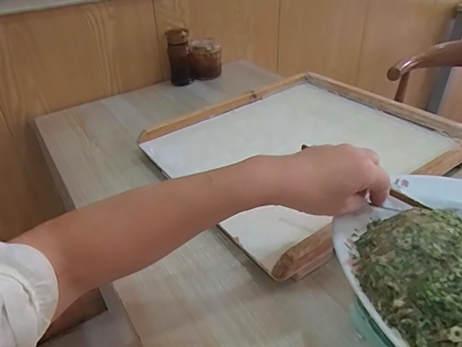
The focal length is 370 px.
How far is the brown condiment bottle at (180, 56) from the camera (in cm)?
93.9
